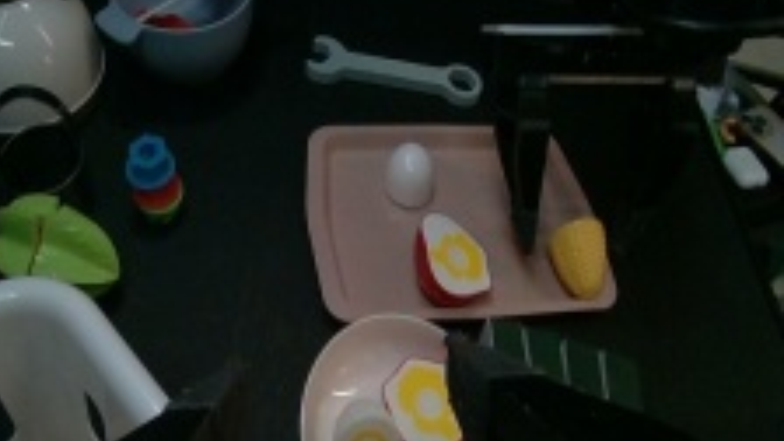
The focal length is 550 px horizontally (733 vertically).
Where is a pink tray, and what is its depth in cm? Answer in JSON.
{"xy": [362, 243], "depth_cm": 40.6}
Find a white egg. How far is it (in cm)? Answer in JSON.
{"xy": [407, 169], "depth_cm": 42.0}
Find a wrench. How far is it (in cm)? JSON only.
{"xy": [460, 85], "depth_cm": 50.4}
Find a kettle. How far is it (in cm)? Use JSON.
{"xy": [12, 19], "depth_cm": 39.9}
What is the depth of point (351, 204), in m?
0.424
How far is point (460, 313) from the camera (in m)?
0.378
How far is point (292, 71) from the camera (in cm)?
49.2
